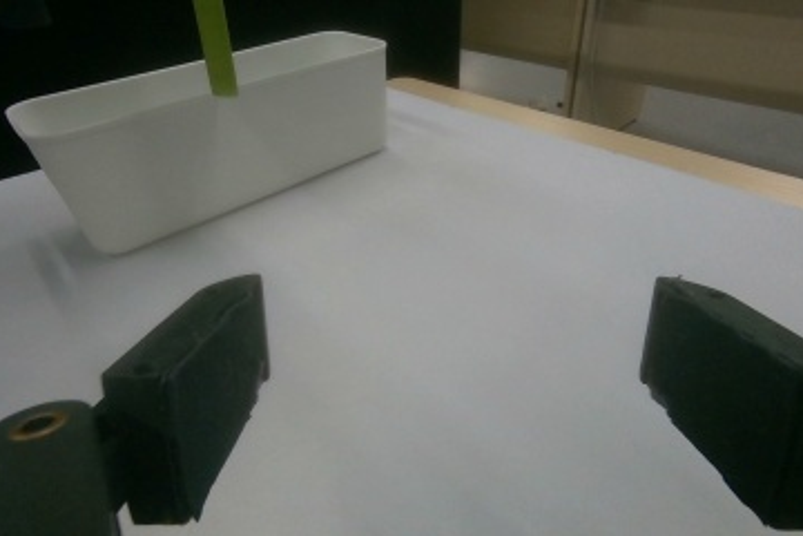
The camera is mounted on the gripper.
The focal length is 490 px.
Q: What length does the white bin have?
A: 254 millimeters
